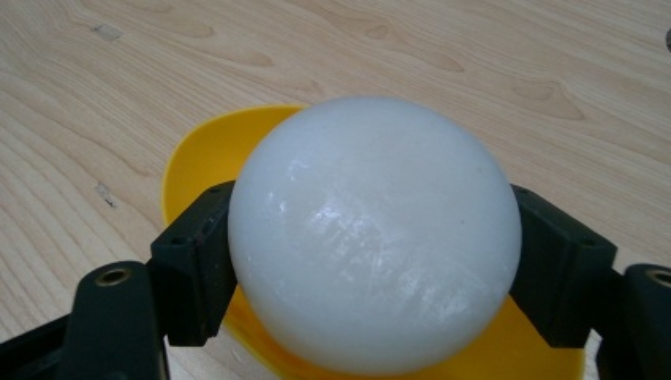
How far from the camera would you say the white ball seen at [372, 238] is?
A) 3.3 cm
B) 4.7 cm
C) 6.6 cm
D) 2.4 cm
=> C
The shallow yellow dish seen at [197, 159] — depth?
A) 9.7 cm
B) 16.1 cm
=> A
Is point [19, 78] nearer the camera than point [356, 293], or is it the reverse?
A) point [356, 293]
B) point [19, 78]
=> A
